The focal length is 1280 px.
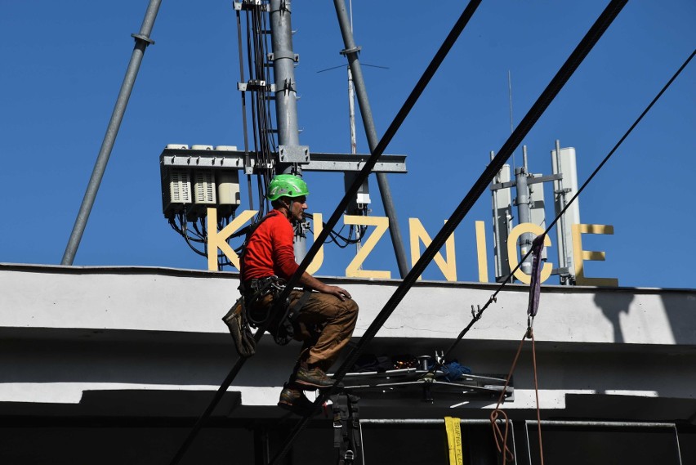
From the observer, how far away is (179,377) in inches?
642

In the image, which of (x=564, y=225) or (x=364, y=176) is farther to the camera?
(x=564, y=225)

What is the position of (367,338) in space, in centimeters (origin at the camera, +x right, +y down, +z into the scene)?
(15, 81, 975)

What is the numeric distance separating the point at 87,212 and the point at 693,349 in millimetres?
9193

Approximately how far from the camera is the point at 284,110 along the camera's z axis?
19688mm

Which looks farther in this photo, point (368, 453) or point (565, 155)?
point (565, 155)

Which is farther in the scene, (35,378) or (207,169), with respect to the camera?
(207,169)

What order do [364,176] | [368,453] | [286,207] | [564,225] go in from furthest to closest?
[564,225] > [368,453] > [286,207] > [364,176]

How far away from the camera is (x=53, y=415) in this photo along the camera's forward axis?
17.2 metres

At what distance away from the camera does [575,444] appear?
65.1ft

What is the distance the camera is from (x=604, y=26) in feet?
21.7

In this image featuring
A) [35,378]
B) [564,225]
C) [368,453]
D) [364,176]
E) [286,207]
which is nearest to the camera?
[364,176]

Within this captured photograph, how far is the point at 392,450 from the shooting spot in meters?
19.3

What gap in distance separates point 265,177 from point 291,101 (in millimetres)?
1934

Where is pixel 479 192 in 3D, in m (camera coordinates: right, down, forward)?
(0.82, -0.25, 8.00)

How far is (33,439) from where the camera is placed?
59.1ft

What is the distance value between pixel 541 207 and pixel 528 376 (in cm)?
1491

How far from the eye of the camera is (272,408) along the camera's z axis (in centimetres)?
1698

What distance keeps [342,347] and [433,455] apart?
8.36 metres

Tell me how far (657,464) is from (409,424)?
211 inches

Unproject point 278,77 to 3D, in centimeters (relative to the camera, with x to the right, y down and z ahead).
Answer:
(-110, -244, 2003)

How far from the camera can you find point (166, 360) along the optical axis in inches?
640

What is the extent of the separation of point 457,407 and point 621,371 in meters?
2.41
